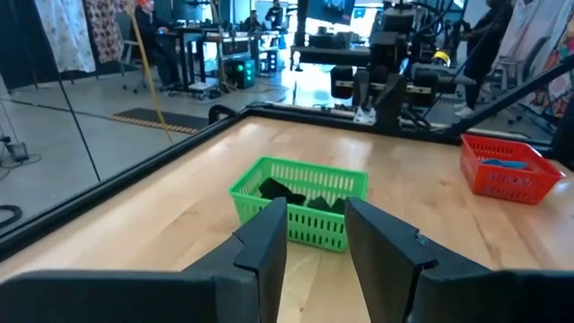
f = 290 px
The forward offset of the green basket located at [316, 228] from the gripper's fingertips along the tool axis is 0.18 meters.
